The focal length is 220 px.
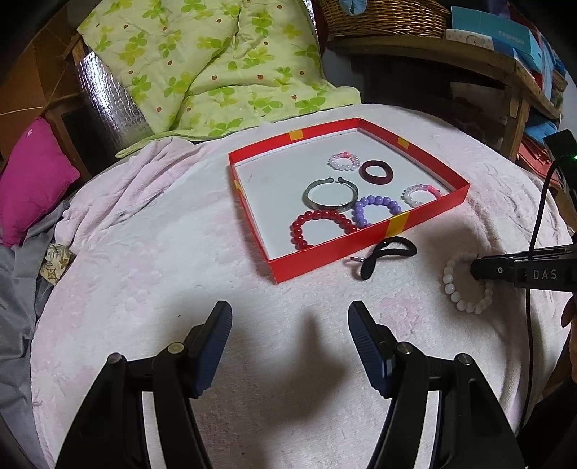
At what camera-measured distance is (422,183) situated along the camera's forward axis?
252 millimetres

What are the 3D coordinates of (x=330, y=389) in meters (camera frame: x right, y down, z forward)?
(0.030, 0.101, 0.133)

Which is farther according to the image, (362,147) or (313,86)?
(313,86)

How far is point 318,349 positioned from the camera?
0.154 m

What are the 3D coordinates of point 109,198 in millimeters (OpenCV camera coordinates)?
(-409, -113, 375)

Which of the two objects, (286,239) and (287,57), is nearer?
(286,239)

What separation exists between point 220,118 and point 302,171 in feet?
1.550

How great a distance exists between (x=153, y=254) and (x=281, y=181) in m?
0.204

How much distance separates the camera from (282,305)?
0.185m

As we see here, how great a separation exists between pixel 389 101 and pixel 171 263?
3.823 feet

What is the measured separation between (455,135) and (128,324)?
70.5 centimetres

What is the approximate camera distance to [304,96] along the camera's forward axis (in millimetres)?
619

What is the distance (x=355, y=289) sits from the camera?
0.180 metres

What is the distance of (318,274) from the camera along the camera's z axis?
0.197 m

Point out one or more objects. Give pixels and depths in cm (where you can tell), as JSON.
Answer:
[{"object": "black hair tie", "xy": [391, 253]}, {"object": "red tray", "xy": [307, 257], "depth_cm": 18.2}]

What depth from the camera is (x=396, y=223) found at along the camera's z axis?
0.190 metres

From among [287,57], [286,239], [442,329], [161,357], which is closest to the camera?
[161,357]

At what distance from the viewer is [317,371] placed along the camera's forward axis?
14.4cm
